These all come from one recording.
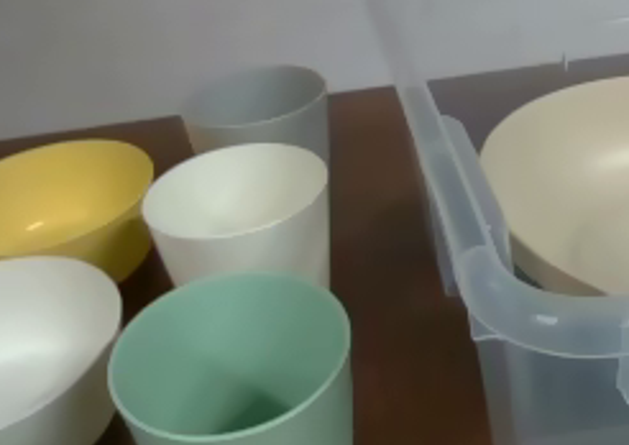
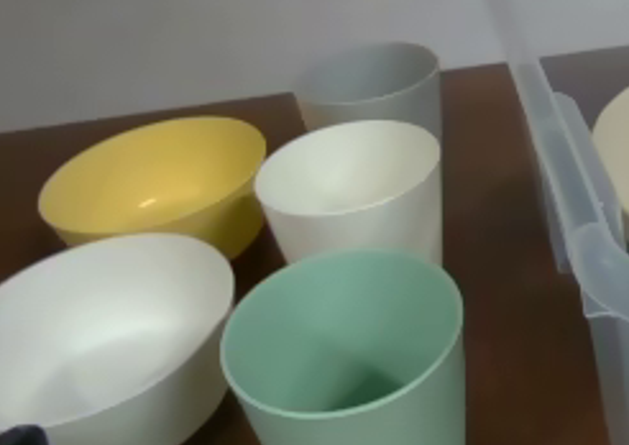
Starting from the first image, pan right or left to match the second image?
left

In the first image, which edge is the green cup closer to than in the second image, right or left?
left

